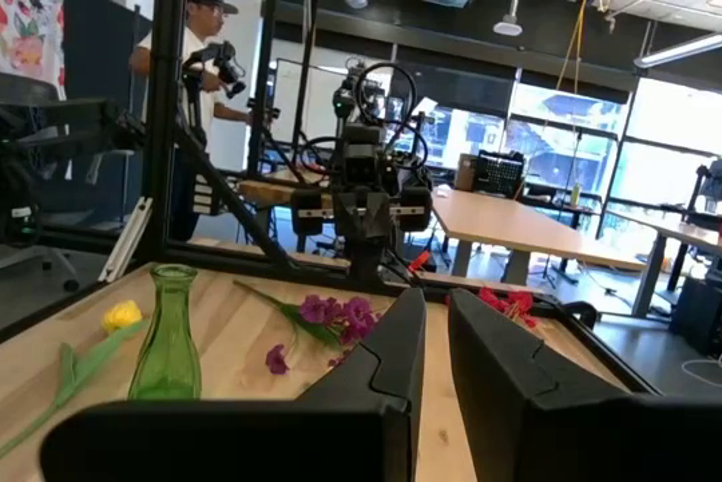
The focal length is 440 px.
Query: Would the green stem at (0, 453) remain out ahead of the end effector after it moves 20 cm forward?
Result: no
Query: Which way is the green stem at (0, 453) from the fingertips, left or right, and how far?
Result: 29.8 cm left
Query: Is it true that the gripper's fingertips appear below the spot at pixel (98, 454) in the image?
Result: no
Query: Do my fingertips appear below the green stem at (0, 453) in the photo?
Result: no
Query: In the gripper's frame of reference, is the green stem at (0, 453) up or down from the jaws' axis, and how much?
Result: 19.7 cm down
